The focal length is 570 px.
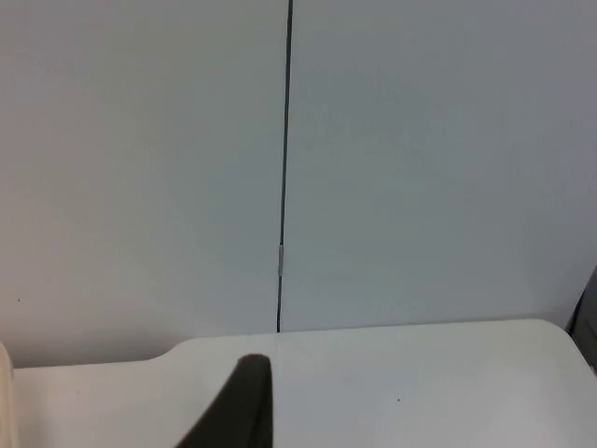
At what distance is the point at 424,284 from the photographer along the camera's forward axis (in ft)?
2.38

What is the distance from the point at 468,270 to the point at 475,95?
245 mm

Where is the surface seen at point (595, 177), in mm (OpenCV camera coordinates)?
(337, -71, 649)

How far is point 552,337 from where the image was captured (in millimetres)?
773

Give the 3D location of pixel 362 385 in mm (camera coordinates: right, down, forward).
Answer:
(78, 176, 689)

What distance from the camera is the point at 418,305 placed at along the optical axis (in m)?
0.75

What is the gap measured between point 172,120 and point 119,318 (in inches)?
11.00

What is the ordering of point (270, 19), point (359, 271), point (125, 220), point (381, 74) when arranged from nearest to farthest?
point (270, 19) < point (381, 74) < point (125, 220) < point (359, 271)

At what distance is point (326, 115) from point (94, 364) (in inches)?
17.52

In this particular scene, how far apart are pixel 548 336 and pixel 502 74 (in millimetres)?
394

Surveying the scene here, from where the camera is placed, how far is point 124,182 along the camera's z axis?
571mm

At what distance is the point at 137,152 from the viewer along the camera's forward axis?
1.807ft

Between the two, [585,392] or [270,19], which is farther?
[585,392]

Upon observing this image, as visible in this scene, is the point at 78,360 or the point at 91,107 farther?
the point at 78,360

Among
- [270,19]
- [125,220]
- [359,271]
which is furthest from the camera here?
[359,271]

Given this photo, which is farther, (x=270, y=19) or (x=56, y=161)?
(x=56, y=161)

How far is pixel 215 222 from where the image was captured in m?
0.62

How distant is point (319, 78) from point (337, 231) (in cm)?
18.8

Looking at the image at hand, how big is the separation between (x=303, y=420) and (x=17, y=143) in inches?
16.21

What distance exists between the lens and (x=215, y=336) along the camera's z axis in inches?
29.09

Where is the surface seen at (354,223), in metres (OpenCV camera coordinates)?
(0.065, -0.019, 0.645)

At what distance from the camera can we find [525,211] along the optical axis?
667 millimetres

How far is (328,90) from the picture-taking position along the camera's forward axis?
533mm
